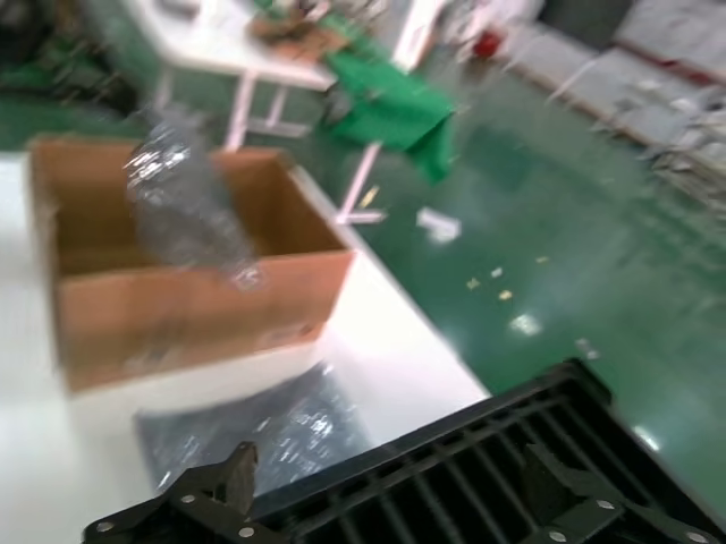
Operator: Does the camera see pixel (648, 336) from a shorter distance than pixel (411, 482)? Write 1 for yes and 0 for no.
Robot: 0
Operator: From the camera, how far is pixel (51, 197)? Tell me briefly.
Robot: I'd say 54.4 cm.
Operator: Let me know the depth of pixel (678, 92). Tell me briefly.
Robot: The depth is 540.5 cm.
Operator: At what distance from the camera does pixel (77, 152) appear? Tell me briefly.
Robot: The depth is 52.8 cm.
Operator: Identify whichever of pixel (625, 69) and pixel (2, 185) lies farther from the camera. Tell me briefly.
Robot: Farther: pixel (625, 69)
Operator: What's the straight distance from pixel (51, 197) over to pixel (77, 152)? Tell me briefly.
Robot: ~6.9 cm
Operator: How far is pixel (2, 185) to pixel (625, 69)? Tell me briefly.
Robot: About 698.2 cm, straight-line.
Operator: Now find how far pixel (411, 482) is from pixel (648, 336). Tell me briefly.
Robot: It's about 271.2 cm.
